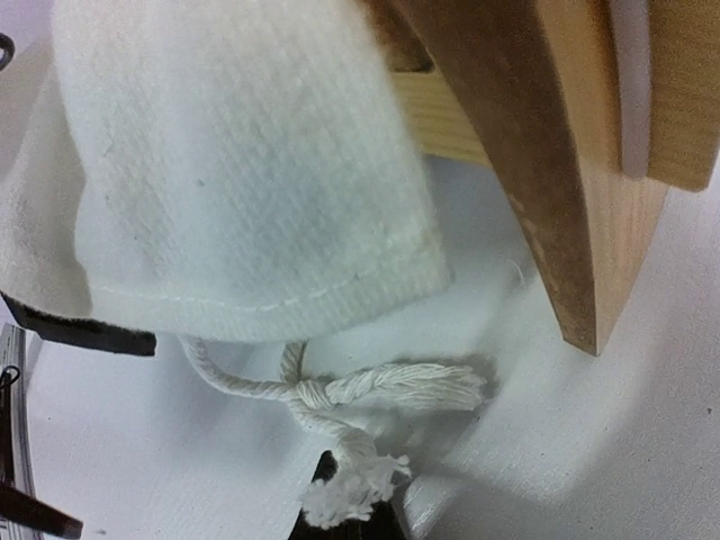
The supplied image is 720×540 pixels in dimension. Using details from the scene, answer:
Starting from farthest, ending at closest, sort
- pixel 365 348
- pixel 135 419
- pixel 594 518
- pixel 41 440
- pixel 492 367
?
1. pixel 41 440
2. pixel 135 419
3. pixel 365 348
4. pixel 492 367
5. pixel 594 518

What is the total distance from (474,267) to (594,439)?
5.5 cm

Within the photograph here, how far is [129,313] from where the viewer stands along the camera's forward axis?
68mm

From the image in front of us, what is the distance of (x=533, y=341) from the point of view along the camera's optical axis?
0.086 m

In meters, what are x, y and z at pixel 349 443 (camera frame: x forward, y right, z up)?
(0.091, -0.001, -0.044)

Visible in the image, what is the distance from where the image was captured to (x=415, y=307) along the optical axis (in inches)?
4.28

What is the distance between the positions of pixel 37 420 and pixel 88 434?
0.174 meters

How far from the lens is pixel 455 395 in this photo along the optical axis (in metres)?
0.090

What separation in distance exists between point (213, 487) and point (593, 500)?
0.125 metres

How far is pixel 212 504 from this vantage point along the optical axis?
0.396 ft

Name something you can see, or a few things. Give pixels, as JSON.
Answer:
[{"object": "white cord", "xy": [372, 388]}]

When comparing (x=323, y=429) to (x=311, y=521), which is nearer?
(x=311, y=521)

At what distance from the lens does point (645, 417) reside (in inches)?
2.51

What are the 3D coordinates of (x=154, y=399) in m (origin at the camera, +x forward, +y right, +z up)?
(0.166, -0.097, -0.063)

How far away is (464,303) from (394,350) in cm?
2.4

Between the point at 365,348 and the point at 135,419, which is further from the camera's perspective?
the point at 135,419

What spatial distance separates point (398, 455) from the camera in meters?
0.093

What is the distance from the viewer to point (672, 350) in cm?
6.5
